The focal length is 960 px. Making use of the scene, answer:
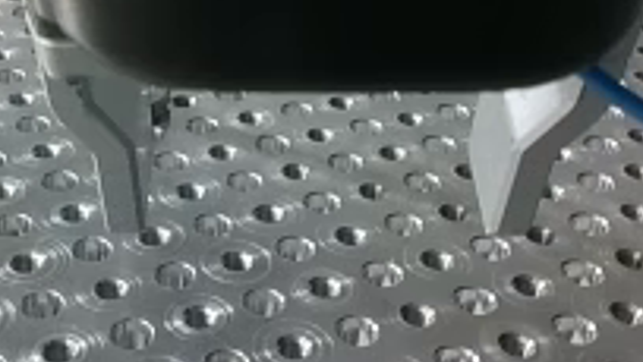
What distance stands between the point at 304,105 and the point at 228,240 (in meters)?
0.066

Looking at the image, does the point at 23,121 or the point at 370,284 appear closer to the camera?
the point at 370,284

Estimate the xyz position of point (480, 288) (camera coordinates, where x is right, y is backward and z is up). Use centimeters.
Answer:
(3.4, -20.9, -2.3)

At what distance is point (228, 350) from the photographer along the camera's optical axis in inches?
7.26

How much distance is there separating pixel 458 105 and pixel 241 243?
0.304 ft

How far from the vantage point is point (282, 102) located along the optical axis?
26.7cm

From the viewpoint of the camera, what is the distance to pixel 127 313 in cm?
18.9

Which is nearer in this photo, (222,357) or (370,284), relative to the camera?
(222,357)

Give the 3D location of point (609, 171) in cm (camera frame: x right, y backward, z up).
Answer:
(7.4, -25.5, 0.3)

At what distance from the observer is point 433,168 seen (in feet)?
0.812

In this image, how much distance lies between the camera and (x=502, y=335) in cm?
19.7

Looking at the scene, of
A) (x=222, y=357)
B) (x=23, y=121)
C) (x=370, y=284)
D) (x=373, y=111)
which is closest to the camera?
(x=222, y=357)

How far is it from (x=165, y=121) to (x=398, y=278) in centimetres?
8.3

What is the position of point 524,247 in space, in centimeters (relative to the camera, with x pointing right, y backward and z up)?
(4.6, -22.3, -1.5)

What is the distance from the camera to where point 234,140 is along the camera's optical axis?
24.9cm

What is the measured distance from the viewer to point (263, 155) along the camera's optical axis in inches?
9.61

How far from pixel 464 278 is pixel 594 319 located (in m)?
0.027

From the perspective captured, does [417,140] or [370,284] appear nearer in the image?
[370,284]

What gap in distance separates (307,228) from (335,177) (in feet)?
0.076

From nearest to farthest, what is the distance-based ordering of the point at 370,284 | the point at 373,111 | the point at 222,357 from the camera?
the point at 222,357 → the point at 370,284 → the point at 373,111

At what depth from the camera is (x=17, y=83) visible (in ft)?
0.860

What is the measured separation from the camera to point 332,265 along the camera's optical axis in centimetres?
21.0

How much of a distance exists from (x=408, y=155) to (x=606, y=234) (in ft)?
0.170
